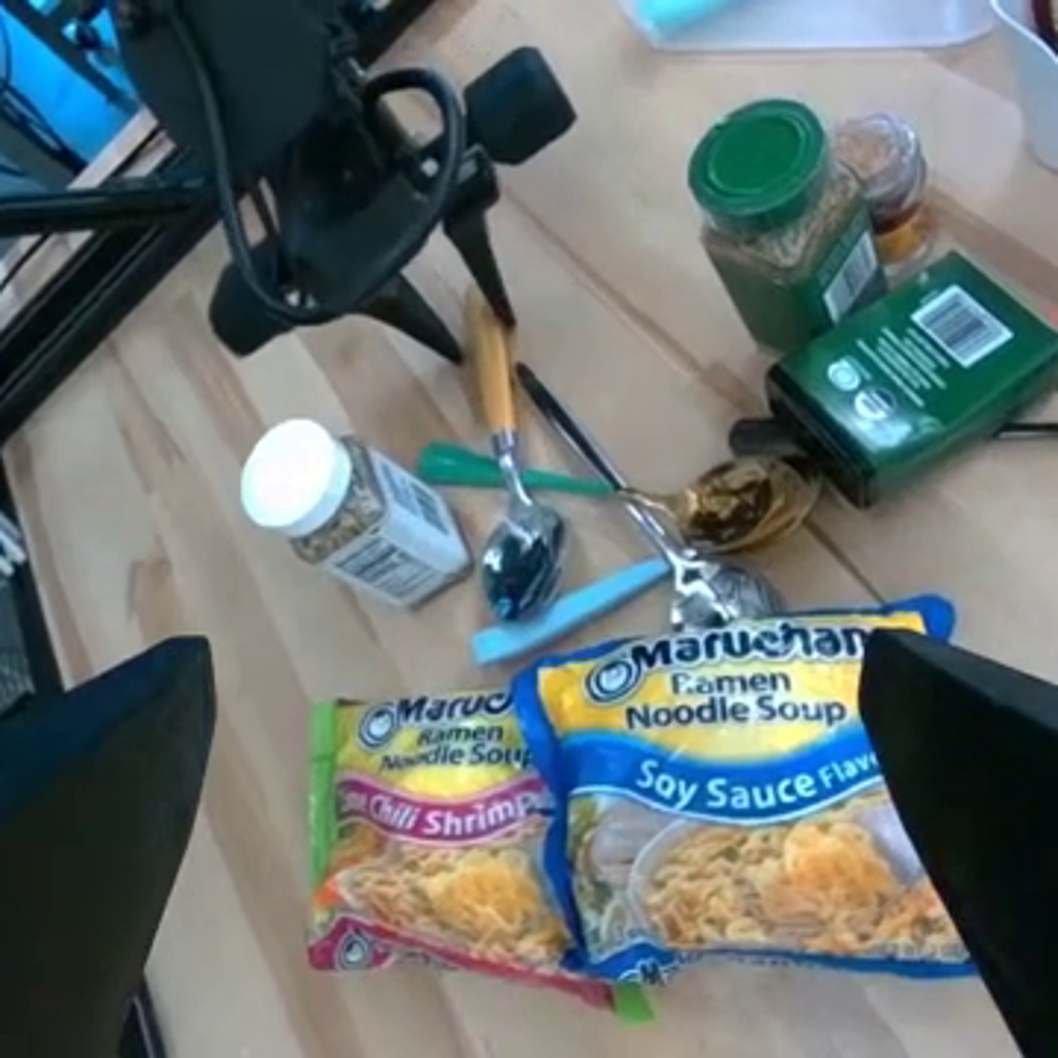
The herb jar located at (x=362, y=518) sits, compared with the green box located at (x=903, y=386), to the left in the photo.
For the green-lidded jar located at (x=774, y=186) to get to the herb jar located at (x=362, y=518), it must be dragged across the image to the left.
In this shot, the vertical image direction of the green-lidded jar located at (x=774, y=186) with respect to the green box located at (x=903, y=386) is up.
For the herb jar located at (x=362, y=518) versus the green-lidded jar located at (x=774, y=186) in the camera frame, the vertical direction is down.
